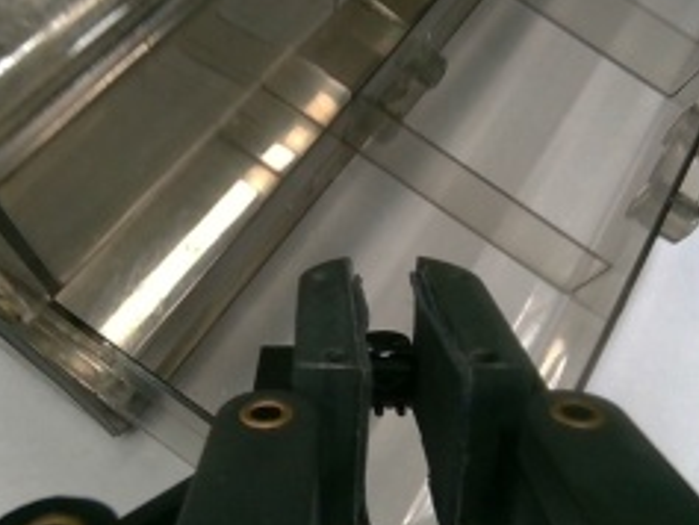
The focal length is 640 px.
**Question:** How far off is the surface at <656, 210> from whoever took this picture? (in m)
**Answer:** Estimated at 0.132 m.

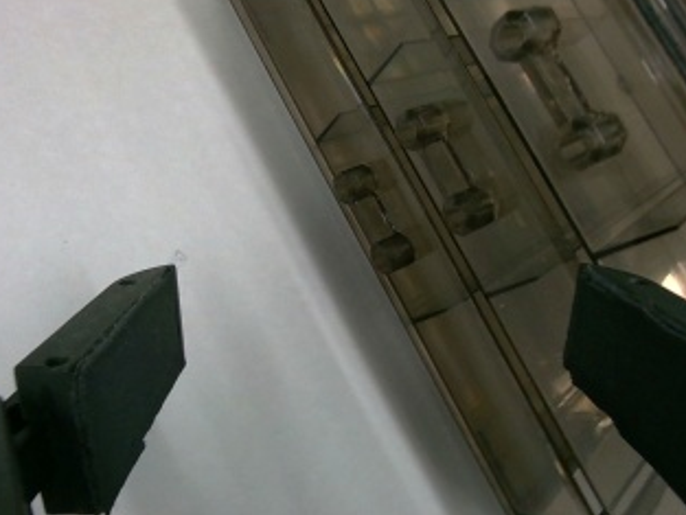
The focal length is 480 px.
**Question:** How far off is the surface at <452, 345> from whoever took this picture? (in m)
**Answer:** Estimated at 0.151 m.

